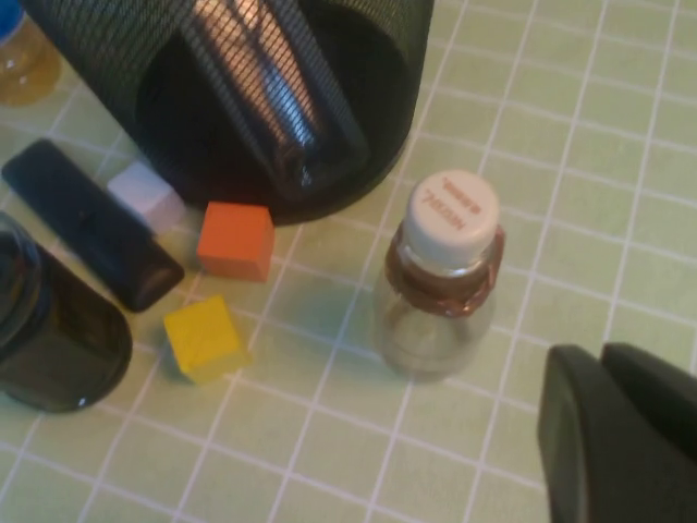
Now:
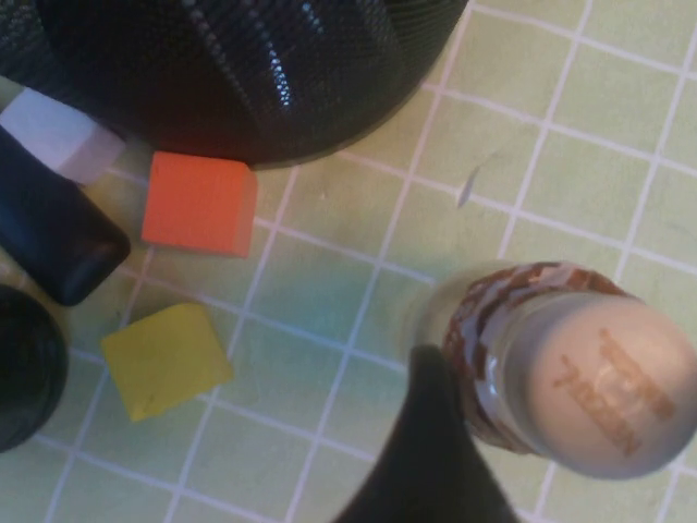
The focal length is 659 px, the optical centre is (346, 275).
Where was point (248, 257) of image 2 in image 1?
[267, 282]
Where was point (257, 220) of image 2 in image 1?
[273, 257]
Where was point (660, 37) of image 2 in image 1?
[543, 148]
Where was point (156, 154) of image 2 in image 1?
[209, 203]
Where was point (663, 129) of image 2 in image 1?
[549, 201]
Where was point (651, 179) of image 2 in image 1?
[544, 232]
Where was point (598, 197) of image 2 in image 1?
[509, 243]
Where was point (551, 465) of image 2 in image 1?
[486, 425]
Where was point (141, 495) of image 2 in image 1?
[177, 449]
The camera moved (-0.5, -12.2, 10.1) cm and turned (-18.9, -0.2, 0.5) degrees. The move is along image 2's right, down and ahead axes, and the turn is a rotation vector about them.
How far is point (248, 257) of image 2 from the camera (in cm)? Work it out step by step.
In image 1: (267, 282)
Lens distortion: small
With the camera's turn undone = (267, 282) rotated by (18.9, 0.2, -0.5) degrees = (264, 58)
Disparity in y = 58 - 257 = -199 px
Pixels from centre = 58 - 275 = -217 px
Depth = (focal length × move down - pixels from centre × move ahead) / disparity = (659 × (-12.2) - (-217) × 10.1) / (-199) = (-8039.8 - (-2191.7)) / (-199) = -5848.1 / (-199) = 29.4 cm
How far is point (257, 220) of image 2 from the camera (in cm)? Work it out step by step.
In image 1: (273, 257)
Lens distortion: small
With the camera's turn undone = (273, 257) rotated by (18.9, 0.2, -0.5) degrees = (269, 30)
Disparity in y = 30 - 220 = -190 px
Pixels from centre = 30 - 275 = -245 px
Depth = (focal length × move down - pixels from centre × move ahead) / disparity = (659 × (-12.2) - (-245) × 10.1) / (-190) = (-8039.8 - (-2474.5)) / (-190) = -5565.3 / (-190) = 29.3 cm
